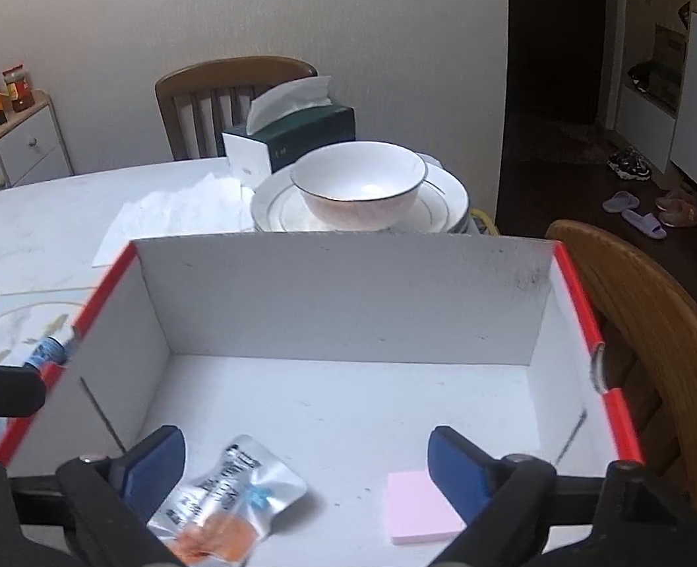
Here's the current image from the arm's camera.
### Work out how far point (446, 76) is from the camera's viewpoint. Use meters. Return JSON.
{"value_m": 1.204}

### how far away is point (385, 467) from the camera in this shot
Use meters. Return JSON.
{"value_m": 0.283}

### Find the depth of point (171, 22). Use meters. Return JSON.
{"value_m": 1.097}

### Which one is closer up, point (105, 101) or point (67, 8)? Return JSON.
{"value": "point (67, 8)"}

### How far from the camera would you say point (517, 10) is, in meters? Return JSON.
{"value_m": 2.382}

